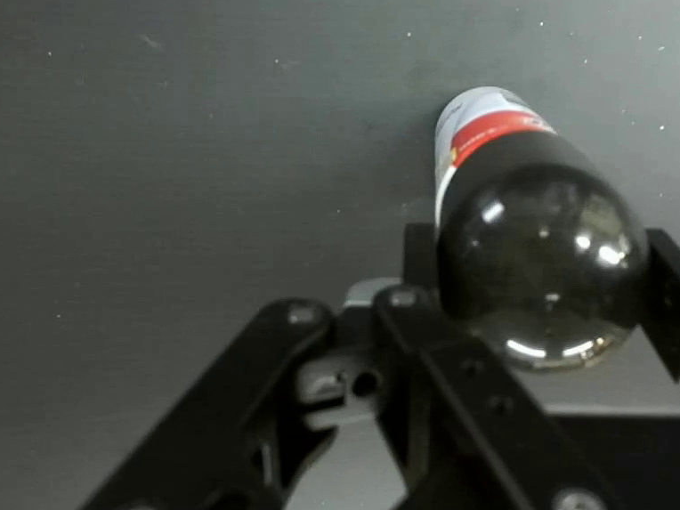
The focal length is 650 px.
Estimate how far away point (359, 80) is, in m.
0.33
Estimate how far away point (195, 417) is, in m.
0.09
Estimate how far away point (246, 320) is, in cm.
36.9
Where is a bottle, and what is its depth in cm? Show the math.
Location: (540, 239)
Edges: (437, 228), (643, 228)
Span in pixels = 643 − 437 = 206 px
True span ≈ 4.9 cm
Depth = focal length × true span / span in pixels = 650 × 4.9 / 206 = 15.5 cm
